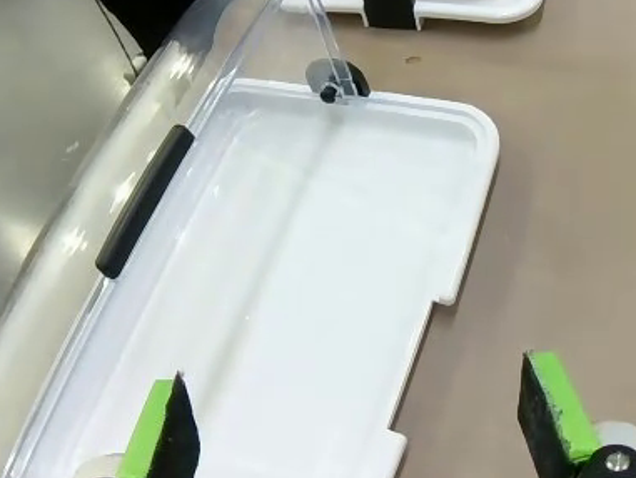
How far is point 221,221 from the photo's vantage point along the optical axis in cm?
54.2

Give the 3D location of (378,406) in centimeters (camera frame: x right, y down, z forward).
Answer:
(4.2, 11.9, 41.7)

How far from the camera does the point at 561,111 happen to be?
504 mm

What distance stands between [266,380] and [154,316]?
124 mm

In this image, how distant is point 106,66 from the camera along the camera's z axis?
2265mm

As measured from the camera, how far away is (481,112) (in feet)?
1.616

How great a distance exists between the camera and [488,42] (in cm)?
56.4

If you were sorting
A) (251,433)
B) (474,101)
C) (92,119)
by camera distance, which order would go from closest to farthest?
(251,433) → (474,101) → (92,119)

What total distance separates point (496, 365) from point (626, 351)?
0.319 ft

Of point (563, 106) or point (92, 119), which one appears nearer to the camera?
point (563, 106)

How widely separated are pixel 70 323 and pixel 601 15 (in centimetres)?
55.8

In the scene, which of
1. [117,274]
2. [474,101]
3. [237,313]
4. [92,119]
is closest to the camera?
[117,274]

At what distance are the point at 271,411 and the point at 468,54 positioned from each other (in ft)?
1.249

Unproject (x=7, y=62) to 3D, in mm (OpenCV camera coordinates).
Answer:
(-1488, -810, 2535)

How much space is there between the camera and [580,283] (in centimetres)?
42.8

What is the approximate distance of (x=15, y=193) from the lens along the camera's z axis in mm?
2049

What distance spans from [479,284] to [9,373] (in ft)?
1.094

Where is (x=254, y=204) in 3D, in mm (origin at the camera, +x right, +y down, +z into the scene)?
(-57, -30, 539)

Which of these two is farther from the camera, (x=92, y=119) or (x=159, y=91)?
(x=92, y=119)

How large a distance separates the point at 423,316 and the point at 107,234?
0.227 meters

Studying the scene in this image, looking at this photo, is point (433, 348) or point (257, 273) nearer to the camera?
point (433, 348)

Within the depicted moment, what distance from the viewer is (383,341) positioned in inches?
17.47

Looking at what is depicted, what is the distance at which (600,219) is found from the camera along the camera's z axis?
44.7cm
